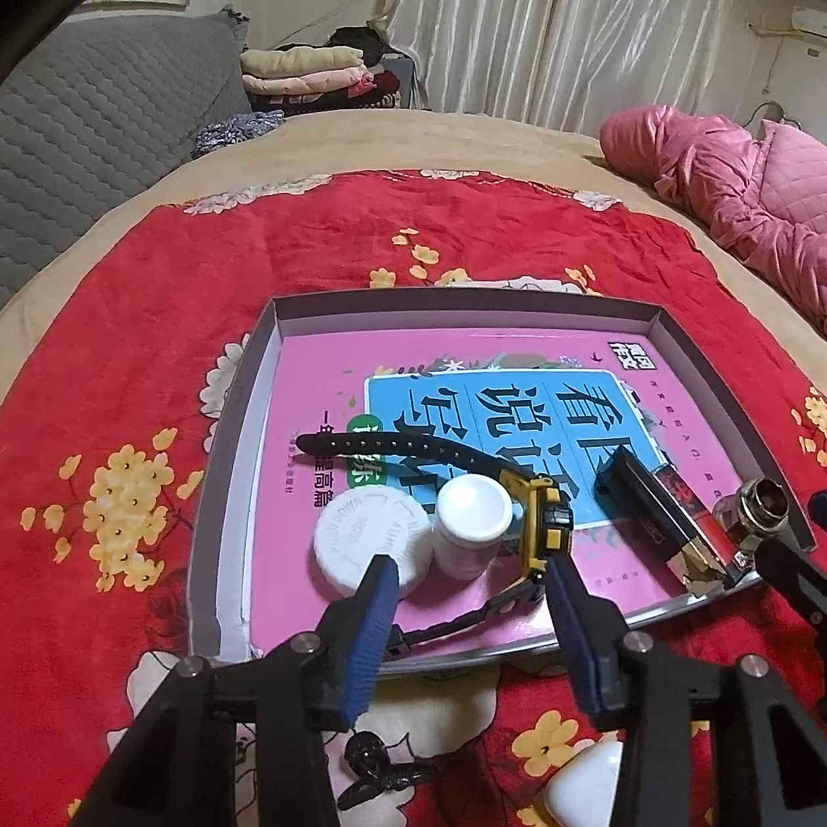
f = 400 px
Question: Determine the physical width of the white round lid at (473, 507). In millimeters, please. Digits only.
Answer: 26

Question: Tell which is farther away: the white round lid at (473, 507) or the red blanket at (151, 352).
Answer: red blanket

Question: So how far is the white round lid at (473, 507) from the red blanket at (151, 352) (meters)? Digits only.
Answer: 0.270

